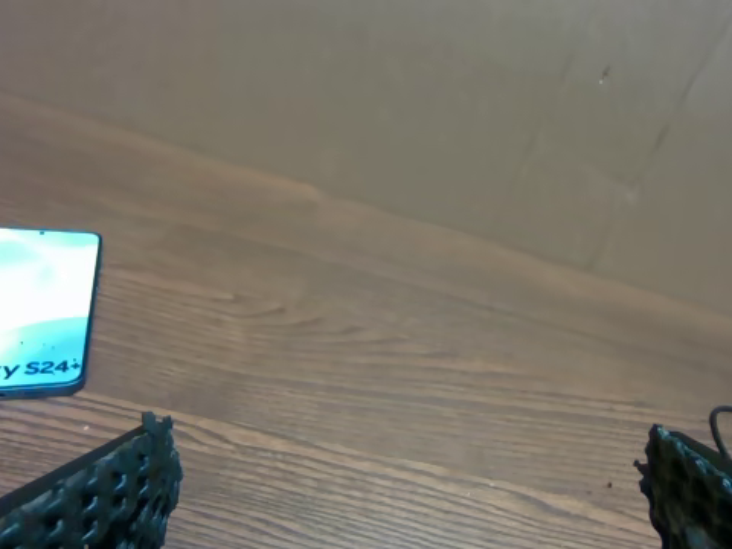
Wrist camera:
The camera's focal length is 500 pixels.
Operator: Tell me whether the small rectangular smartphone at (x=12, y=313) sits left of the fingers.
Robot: yes
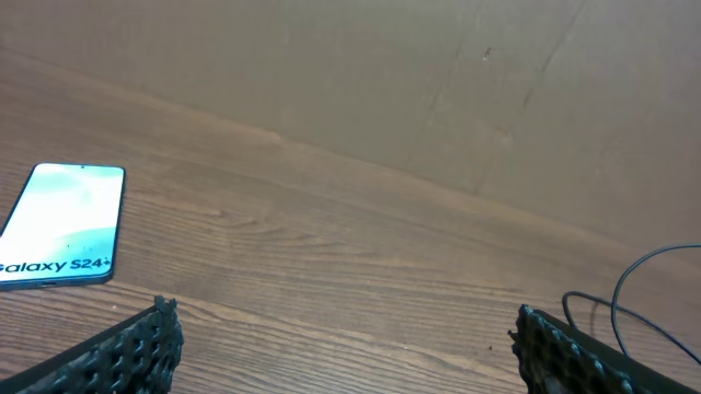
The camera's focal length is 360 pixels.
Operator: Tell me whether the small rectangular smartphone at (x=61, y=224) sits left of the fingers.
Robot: yes
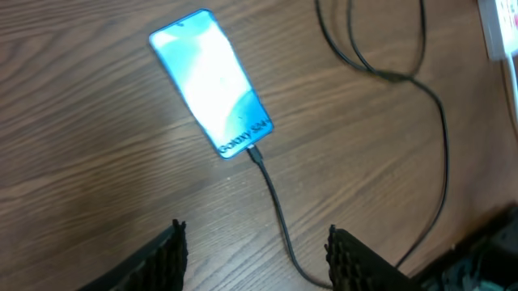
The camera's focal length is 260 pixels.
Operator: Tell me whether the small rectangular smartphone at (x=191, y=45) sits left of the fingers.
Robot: yes
